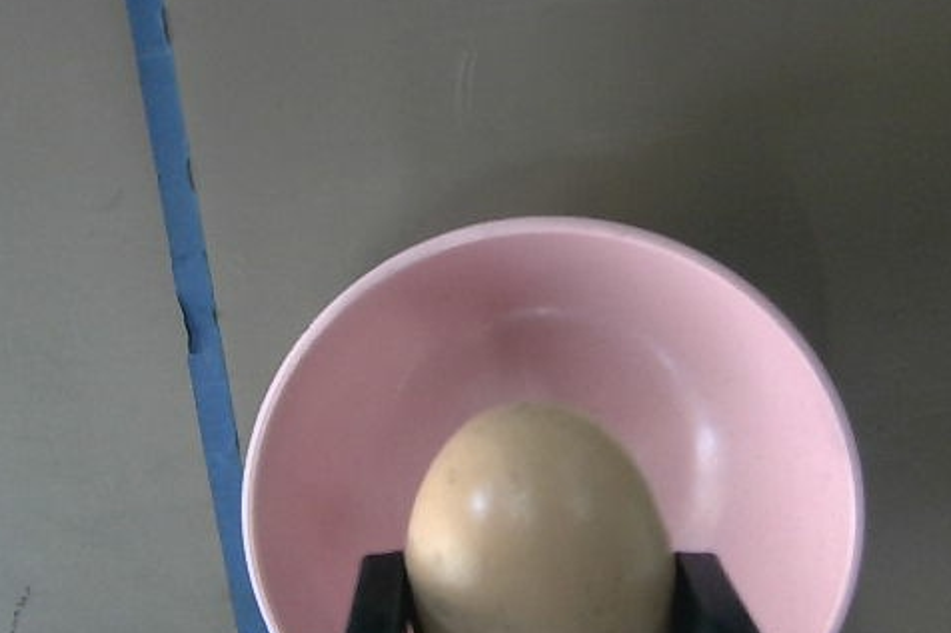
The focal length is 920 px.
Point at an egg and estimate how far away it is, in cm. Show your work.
Pixel: (538, 562)
Edge pixels: (410, 578), (672, 578)
Apparent size = 672 − 410 = 262 px
Real size ≈ 4.0 cm
Distance = focal length × real size / apparent size = 920 × 4.0 / 262 = 14.0 cm
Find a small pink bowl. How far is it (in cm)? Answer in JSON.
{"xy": [610, 322], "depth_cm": 23.1}
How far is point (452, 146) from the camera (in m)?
0.243
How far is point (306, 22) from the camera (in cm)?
24.1
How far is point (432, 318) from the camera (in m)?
0.223
